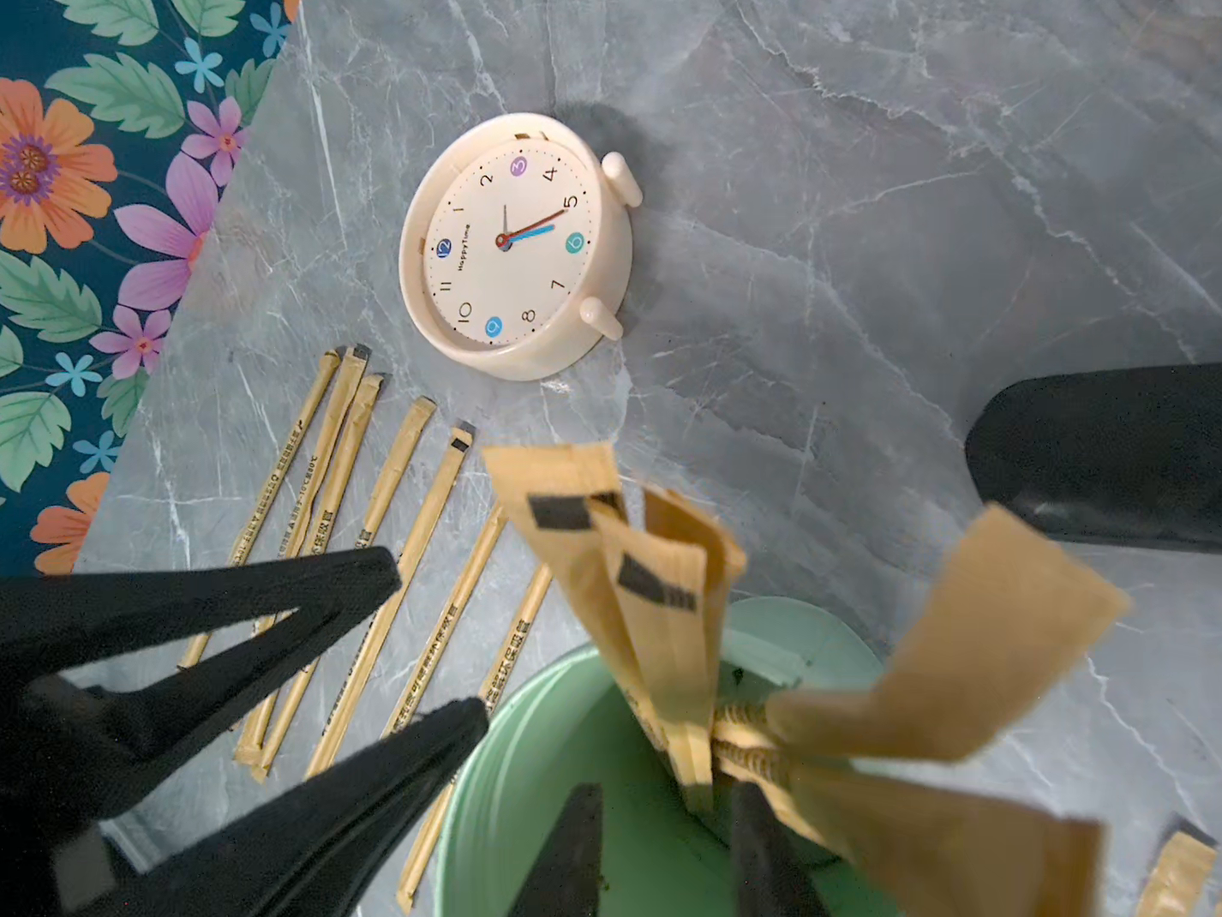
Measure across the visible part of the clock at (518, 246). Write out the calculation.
Actual span ~ 12.9 cm
Edge pixels: (402, 229), (631, 263)
Apparent span = sqrt((631 - 402)**2 + (263 - 229)**2) = 232 px
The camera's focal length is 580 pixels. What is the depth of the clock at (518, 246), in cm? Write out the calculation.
Distance = focal length * actual span / apparent span = 580 * 12.9 / 232 = 32.2 cm
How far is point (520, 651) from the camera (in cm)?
30.3
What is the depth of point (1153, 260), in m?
0.23
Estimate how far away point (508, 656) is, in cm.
30.3
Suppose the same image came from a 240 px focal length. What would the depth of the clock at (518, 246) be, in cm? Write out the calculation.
Distance = focal length * actual span / apparent span = 240 * 12.9 / 232 = 13.3 cm
